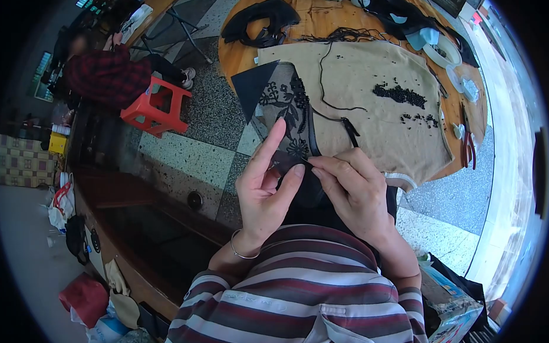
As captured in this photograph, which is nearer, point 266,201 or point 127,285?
point 266,201

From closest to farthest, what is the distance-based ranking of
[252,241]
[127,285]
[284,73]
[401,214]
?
[284,73] < [252,241] < [127,285] < [401,214]

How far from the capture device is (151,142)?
137.9 cm

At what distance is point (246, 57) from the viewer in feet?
1.304

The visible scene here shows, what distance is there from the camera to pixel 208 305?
168 millimetres

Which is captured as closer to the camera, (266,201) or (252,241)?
(266,201)

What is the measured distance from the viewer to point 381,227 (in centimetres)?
18.0

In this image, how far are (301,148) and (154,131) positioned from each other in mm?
1509

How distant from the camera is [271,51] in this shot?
0.377 metres

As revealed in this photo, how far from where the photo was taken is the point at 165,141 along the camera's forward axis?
1.335m

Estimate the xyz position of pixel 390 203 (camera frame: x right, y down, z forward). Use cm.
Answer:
(28.7, 7.8, 37.8)

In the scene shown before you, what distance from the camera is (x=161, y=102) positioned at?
4.533 ft

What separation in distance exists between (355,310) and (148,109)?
1.322 metres

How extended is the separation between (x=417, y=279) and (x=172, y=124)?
5.024ft

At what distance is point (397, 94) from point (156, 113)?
1.312 metres

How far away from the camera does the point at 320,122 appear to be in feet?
1.134

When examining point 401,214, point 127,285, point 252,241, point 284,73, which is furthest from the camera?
point 401,214

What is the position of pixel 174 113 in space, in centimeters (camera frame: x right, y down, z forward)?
(-73.7, -43.4, 114.8)

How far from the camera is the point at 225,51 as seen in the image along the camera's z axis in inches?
16.40

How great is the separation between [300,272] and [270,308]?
6.4cm

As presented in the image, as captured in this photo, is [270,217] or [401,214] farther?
[401,214]

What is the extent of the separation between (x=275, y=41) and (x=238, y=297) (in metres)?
0.520

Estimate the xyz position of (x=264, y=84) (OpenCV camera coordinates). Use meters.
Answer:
(-0.011, -0.095, 0.179)
